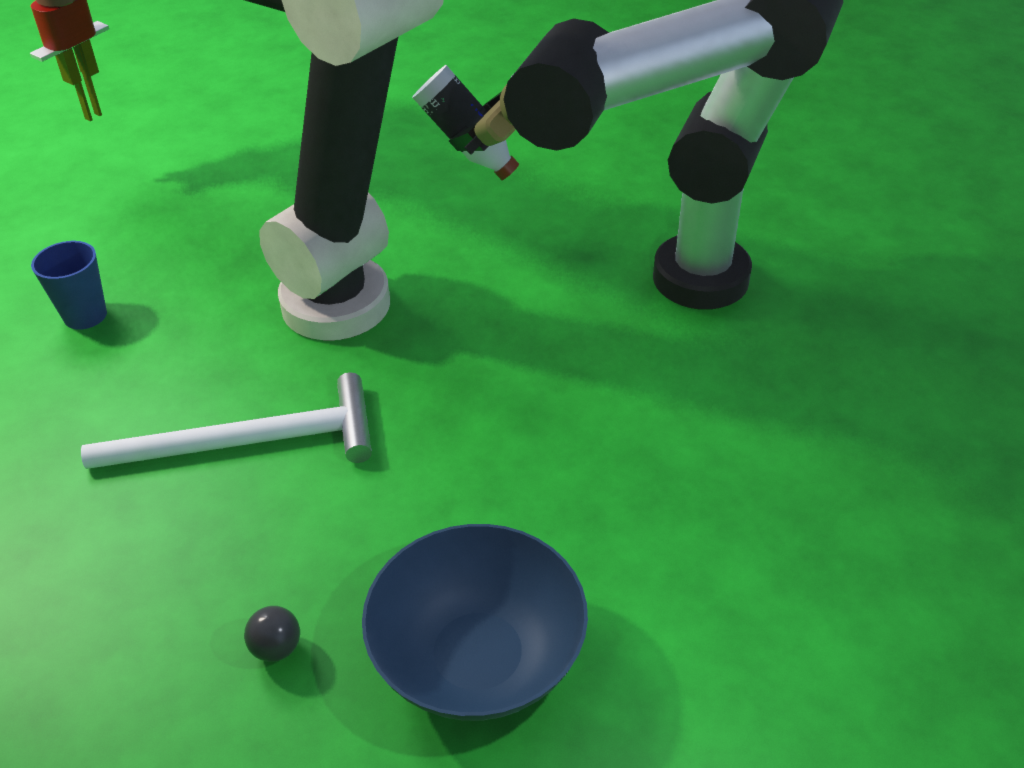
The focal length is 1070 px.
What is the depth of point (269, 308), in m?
1.28
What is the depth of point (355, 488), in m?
1.08
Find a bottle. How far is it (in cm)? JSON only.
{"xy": [460, 116], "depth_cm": 125.4}
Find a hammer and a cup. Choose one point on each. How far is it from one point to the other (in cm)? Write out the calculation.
Hammer: at (248, 432), depth ~ 110.6 cm
Cup: at (75, 289), depth ~ 121.5 cm
Offset in the image plane ~ 27.4 cm
Depth offset = 121.5 - 110.6 = 10.9 cm
Total distance = sqrt(offset in the image plane**2 + depth offset**2) = sqrt(27.4**2 + 10.9**2) = 29.5 cm
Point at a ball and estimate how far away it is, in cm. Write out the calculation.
Position in the image: (272, 633)
Opposite edges: (272, 605), (272, 661)
Span in the image = 661 - 605 = 56 px
Real span ~ 4.7 cm
Distance from the camera = focal length * real span / span in the image = 1070 * 4.7 / 56 = 89.8 cm
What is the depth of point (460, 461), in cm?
110.1
